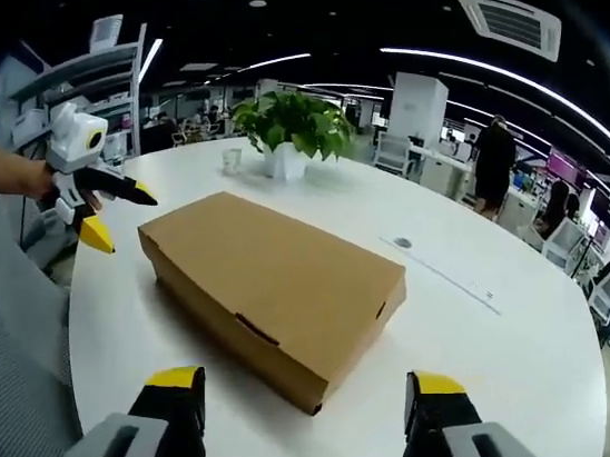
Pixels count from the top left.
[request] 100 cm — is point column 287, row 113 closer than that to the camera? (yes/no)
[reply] yes
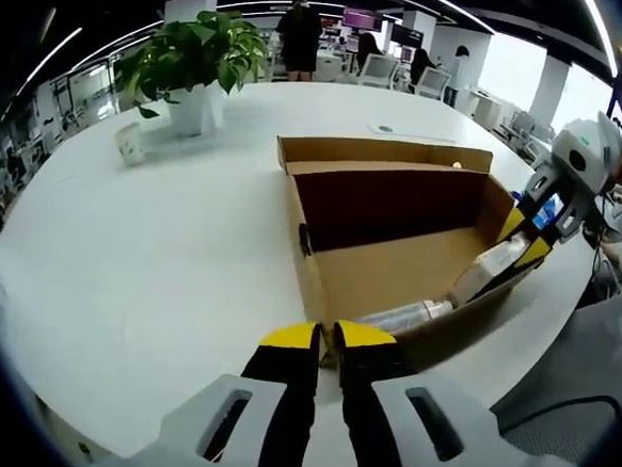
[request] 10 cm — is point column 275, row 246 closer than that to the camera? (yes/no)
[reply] no
